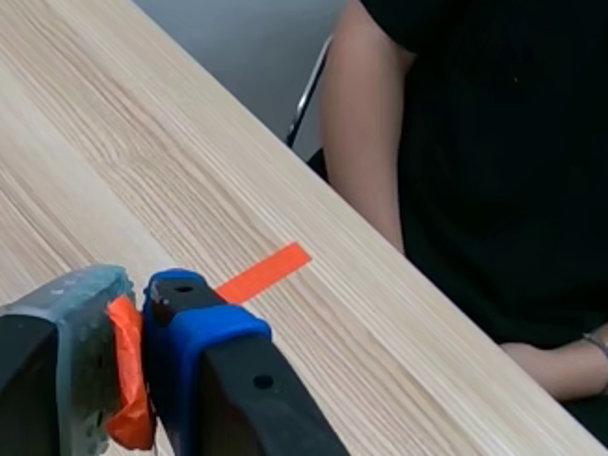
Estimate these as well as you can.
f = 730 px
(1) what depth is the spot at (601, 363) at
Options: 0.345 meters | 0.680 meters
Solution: 0.680 meters
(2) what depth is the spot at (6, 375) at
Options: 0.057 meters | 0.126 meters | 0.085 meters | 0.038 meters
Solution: 0.085 meters
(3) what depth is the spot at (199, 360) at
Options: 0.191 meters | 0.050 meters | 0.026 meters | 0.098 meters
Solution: 0.098 meters
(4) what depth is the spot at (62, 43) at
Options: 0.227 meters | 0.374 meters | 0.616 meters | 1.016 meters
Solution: 0.616 meters
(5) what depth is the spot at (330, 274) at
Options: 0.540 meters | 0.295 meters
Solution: 0.540 meters
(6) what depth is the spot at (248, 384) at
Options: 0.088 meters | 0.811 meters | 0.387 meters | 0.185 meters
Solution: 0.088 meters
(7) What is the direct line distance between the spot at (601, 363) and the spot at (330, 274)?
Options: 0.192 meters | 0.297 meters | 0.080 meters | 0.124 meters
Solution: 0.297 meters
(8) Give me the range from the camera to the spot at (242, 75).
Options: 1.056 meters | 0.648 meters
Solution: 1.056 meters
